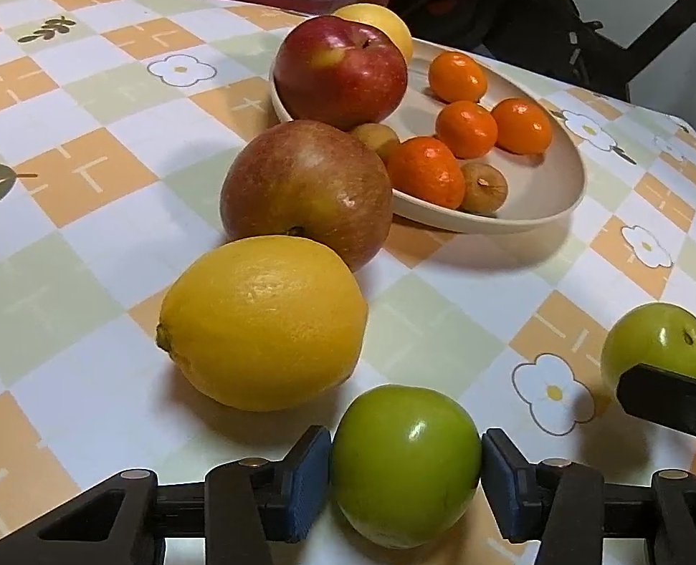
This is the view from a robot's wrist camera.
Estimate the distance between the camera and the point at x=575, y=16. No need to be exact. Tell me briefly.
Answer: The point at x=575, y=16 sits about 928 mm away.
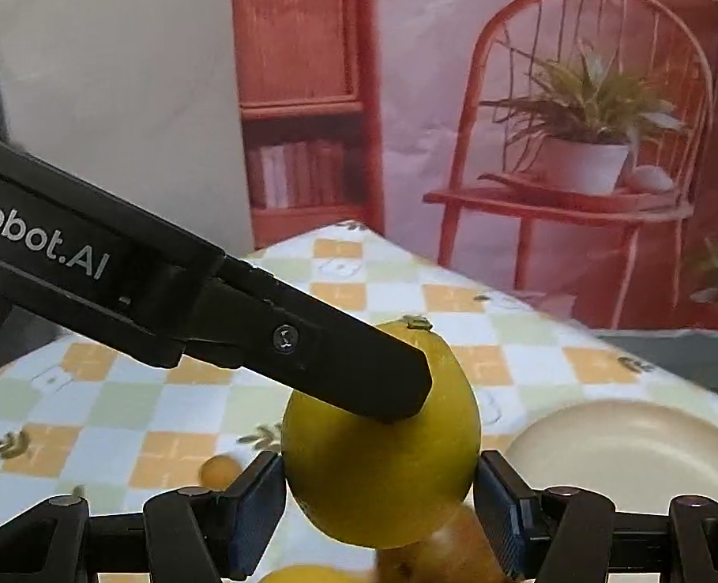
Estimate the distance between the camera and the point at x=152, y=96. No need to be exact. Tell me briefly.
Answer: The point at x=152, y=96 sits about 1162 mm away.
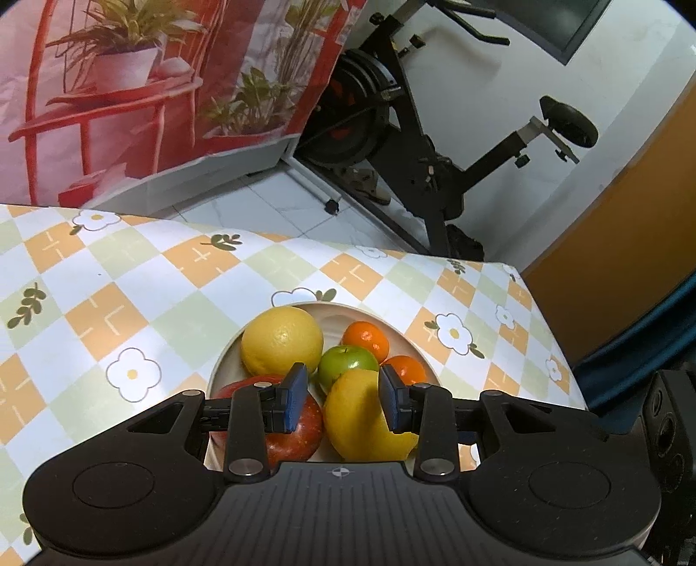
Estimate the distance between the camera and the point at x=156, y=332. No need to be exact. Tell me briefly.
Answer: The point at x=156, y=332 sits about 216 mm away.
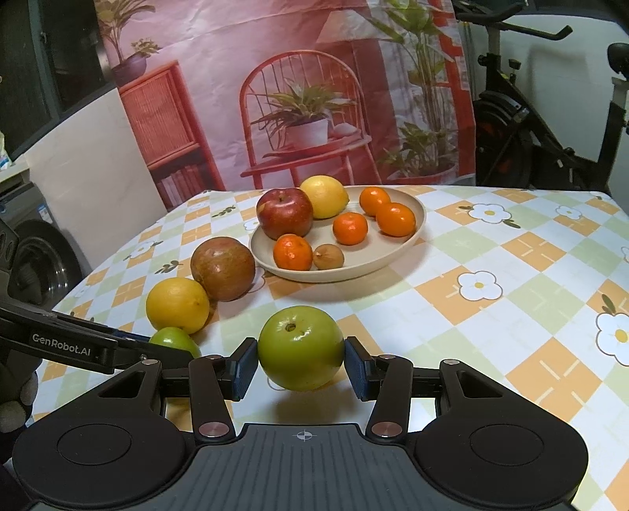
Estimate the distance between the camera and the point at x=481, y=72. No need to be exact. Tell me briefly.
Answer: The point at x=481, y=72 sits about 831 mm away.
